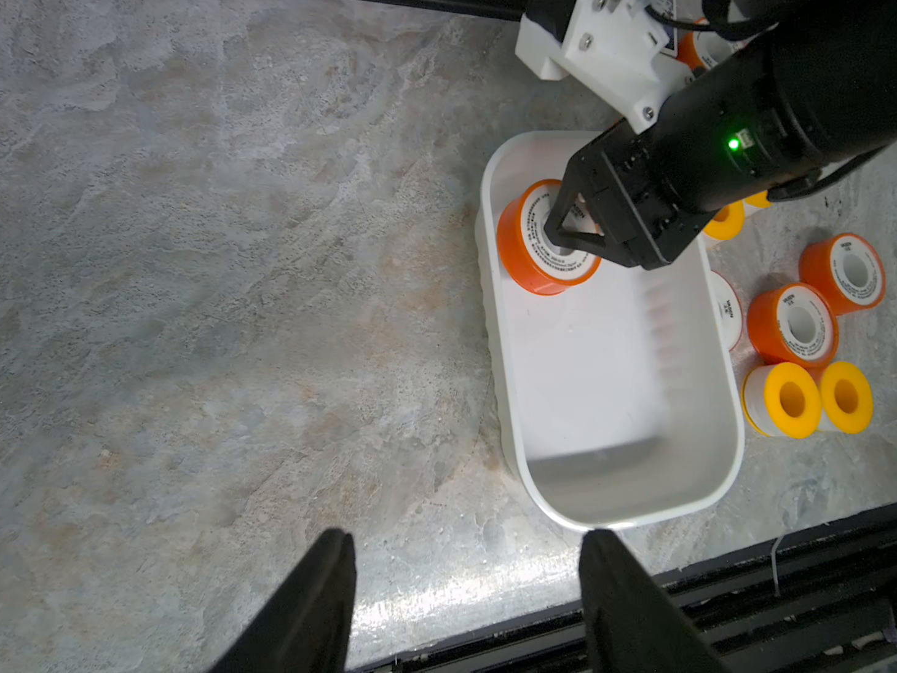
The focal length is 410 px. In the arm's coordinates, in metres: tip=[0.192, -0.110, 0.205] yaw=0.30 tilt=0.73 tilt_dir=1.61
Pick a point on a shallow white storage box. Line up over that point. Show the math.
Shallow white storage box: pixel (588, 382)
Going straight down, the gripper lands at: (404, 458)
Error right in the picture ≈ 0.141 m
Error up in the picture ≈ 0.049 m
Picture right, in the arm's axes = (cos(yaw), sin(yaw)) = (cos(0.30), sin(0.30)) = (0.955, 0.296)
Picture up, in the arm's axes = (-sin(yaw), cos(yaw)) = (-0.296, 0.955)
Move = error right · picture right + error up · picture up = 0.141 · (0.955, 0.296) + 0.049 · (-0.296, 0.955) = (0.120, 0.089) m
New position = tip + move = (0.192, -0.110) + (0.120, 0.089) = (0.312, -0.021) m
Distance to move = √(0.120² + 0.089²) = 0.149 m
Lined up before moving (within 0.02 m)? 0.149 ≥ 0.02, so no
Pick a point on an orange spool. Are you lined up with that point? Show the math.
Orange spool: pixel (540, 243)
Going straight down, the gripper lands at: (404, 458)
Error right in the picture ≈ 0.082 m
Error up in the picture ≈ 0.131 m
Picture right, in the arm's axes = (cos(yaw), sin(yaw)) = (cos(0.30), sin(0.30)) = (0.955, 0.296)
Picture up, in the arm's axes = (-sin(yaw), cos(yaw)) = (-0.296, 0.955)
Move = error right · picture right + error up · picture up = 0.082 · (0.955, 0.296) + 0.131 · (-0.296, 0.955) = (0.040, 0.149) m
New position = tip + move = (0.192, -0.110) + (0.040, 0.149) = (0.232, 0.039) m
Distance to move = √(0.040² + 0.149²) = 0.154 m
Lined up (within 0.02 m)? 0.154 ≥ 0.02, so no
